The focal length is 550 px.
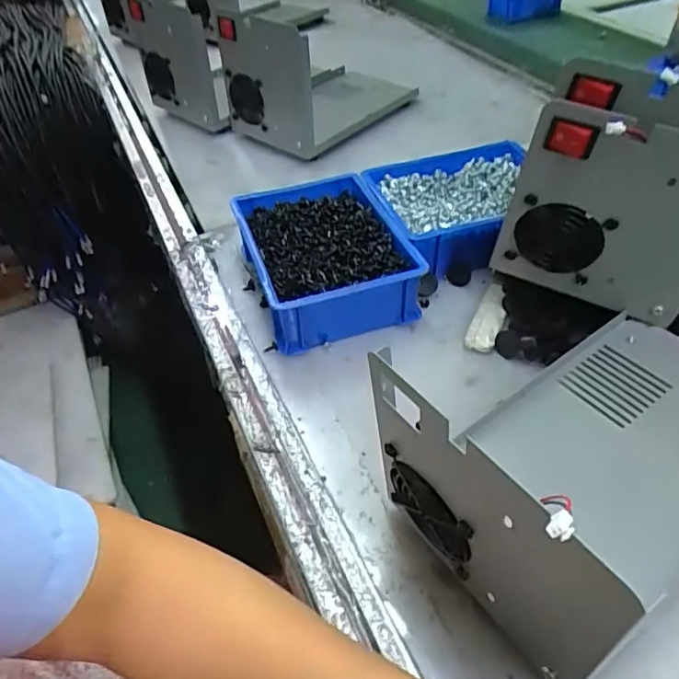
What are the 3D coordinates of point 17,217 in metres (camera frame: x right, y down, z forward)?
(-0.585, -0.222, 1.007)

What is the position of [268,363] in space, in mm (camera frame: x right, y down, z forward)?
(-65, 22, 505)

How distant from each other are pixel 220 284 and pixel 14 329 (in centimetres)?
78.5

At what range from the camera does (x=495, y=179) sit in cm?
63.8

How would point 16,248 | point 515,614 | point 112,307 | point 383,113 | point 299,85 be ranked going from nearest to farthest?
point 515,614 → point 299,85 → point 383,113 → point 16,248 → point 112,307

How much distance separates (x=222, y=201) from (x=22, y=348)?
0.700 metres

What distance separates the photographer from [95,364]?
1189 mm

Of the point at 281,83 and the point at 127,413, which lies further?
the point at 127,413

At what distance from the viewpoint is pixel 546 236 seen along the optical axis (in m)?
0.443

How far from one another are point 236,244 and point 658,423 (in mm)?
443

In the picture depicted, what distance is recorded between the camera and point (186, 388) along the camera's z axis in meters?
1.404

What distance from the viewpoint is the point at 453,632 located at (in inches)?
13.31

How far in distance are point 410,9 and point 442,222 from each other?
1.875ft

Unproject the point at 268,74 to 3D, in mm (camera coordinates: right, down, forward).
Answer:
(-85, -315, 658)

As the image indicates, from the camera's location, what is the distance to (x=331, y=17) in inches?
40.12

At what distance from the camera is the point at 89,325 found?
1207mm

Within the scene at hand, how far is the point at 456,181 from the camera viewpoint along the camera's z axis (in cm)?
63.3

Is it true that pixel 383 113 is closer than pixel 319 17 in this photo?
Yes

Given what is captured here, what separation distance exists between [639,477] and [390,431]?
7.85 inches

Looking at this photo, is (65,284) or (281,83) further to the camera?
(65,284)

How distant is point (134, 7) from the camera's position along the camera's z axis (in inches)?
27.13

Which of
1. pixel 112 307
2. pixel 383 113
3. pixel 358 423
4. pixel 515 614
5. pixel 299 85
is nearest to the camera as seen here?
pixel 515 614

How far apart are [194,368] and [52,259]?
438mm
